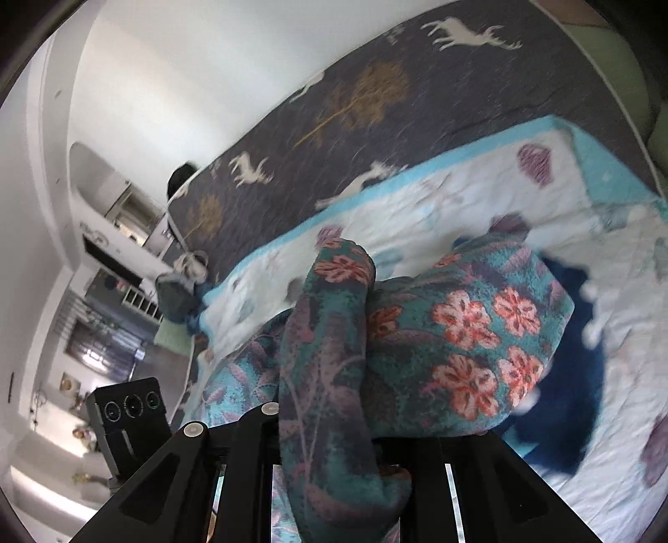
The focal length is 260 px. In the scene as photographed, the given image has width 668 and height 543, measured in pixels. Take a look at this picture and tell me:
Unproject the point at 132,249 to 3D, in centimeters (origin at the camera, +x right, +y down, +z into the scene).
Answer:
(-233.1, -49.5, 224.9)

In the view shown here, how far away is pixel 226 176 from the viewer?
39.72 inches

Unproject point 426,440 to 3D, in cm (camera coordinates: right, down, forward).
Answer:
(2.8, 4.5, 6.6)

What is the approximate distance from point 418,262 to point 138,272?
342.7 cm

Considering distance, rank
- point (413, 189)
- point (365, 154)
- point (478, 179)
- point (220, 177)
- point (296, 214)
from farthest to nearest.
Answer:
1. point (220, 177)
2. point (296, 214)
3. point (365, 154)
4. point (413, 189)
5. point (478, 179)

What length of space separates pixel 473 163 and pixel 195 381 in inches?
53.03

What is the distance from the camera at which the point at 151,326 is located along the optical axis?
3411 millimetres

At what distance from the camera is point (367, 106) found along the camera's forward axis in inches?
23.96

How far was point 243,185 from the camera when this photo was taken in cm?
98.2

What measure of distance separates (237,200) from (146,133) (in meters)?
0.821

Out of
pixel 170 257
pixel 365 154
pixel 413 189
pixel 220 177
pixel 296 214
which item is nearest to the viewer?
pixel 413 189

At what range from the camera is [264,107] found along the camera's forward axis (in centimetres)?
84.2

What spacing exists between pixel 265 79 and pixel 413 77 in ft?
1.980

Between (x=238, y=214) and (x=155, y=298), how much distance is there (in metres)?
2.445

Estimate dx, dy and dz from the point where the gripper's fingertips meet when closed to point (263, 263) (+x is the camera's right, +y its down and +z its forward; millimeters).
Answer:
(-263, -141, 772)

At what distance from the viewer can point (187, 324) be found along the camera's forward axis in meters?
1.205

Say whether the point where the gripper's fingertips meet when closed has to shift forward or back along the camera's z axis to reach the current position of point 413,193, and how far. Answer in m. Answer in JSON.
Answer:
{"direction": "forward", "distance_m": 0.418}

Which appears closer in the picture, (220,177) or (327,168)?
(327,168)

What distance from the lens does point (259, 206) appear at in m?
0.948

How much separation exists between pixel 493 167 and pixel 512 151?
0.067 metres

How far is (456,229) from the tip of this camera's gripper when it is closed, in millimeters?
462

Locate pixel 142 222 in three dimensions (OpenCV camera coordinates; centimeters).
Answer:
(-290.5, -104.9, 296.0)

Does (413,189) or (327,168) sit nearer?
(413,189)

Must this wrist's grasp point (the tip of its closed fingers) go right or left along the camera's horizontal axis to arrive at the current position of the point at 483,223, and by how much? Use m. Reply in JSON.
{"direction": "right", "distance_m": 0.298}

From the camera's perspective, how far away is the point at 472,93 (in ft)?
1.396

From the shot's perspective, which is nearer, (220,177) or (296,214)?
(296,214)

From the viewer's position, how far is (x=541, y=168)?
1.213ft
